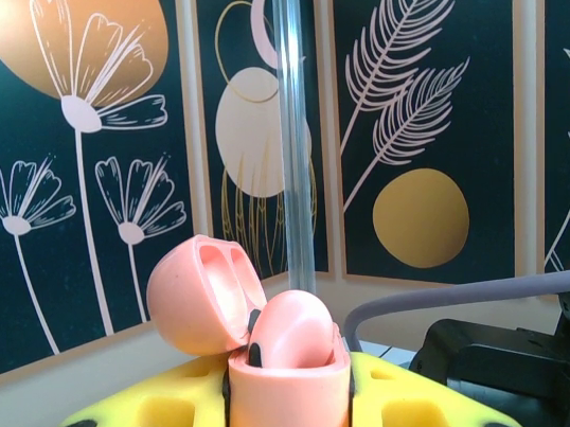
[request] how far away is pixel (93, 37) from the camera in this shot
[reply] 55.2 centimeters
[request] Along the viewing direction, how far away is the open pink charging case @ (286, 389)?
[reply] 6.2 centimeters
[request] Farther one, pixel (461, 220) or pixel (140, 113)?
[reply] Pixel (461, 220)
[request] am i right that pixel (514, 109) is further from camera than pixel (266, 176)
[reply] No
